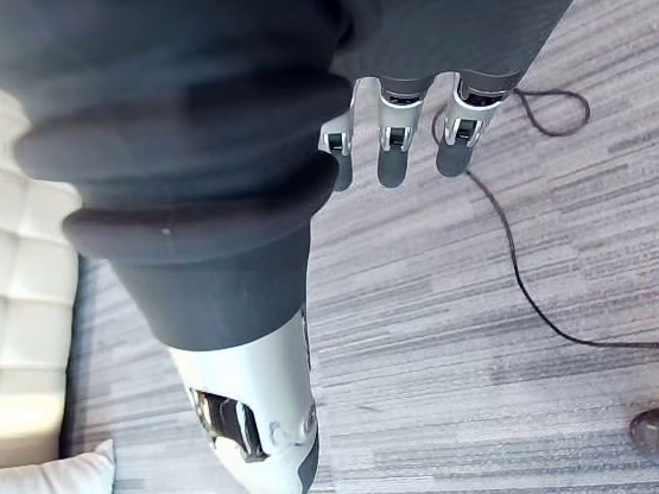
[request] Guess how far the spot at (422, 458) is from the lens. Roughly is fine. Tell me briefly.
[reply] That's 22 in.
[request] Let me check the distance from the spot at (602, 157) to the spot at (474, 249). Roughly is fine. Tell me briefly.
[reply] Somewhere around 9 in.
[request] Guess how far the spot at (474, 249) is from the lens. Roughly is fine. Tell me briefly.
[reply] Somewhere near 24 in.
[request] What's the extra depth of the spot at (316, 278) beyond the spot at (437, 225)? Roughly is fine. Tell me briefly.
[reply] 4 in farther.
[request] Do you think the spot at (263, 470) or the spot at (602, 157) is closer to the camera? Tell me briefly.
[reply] Going with the spot at (263, 470).
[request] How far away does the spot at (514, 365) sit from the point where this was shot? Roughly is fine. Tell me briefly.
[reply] Close to 21 in.
